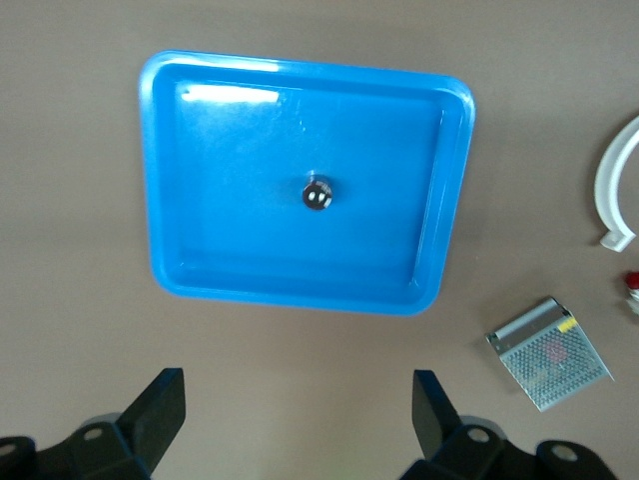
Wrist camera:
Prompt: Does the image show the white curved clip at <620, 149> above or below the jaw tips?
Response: Above.

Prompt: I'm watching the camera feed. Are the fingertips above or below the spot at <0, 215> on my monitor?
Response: Below.

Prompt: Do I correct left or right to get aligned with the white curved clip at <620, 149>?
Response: Right.

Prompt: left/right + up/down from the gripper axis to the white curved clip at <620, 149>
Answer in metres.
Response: Right by 0.326 meters, up by 0.141 meters.

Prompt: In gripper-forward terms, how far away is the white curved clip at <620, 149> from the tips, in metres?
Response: 0.257 meters.

